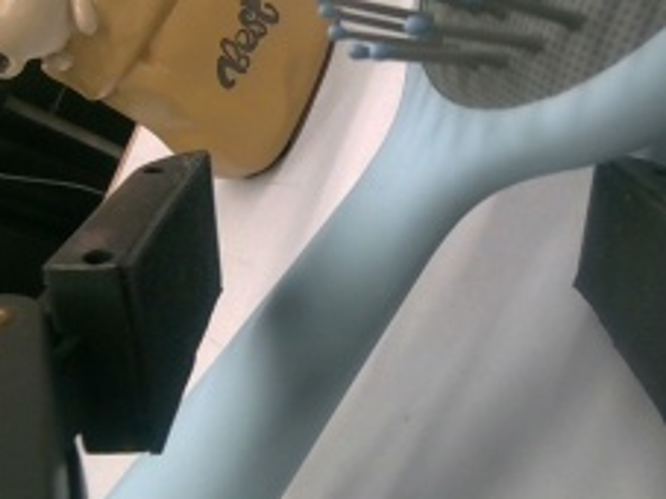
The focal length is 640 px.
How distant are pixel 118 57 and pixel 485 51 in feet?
0.482

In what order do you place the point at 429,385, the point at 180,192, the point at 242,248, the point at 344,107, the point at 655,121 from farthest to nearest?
the point at 242,248, the point at 344,107, the point at 429,385, the point at 180,192, the point at 655,121

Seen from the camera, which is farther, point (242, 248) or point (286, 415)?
point (242, 248)

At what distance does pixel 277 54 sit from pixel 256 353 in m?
0.137

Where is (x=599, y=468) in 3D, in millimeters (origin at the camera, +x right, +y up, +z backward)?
(43, -35, -100)

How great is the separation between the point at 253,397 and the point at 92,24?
13.5cm

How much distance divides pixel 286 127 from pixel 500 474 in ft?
0.475

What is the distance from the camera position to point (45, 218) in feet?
5.235

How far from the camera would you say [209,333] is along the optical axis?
0.228 meters

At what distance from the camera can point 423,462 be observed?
130mm

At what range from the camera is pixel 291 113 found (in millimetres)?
222

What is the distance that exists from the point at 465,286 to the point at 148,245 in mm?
77

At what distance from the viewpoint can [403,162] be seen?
3.82 inches

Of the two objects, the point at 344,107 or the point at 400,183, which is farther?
the point at 344,107

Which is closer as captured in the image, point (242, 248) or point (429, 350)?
point (429, 350)

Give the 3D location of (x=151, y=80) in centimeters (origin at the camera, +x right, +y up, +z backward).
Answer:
(-5.7, 5.3, -20.3)

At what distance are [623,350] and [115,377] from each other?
6.9 centimetres

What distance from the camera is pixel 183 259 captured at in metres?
0.094

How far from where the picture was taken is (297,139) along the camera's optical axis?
0.227 metres

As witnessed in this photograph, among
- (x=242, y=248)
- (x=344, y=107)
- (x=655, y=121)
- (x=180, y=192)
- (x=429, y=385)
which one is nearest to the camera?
(x=655, y=121)

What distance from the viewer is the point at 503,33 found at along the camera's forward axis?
80mm

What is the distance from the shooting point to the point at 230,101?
0.211 meters

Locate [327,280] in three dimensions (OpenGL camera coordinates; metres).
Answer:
(-0.001, -0.005, -0.104)
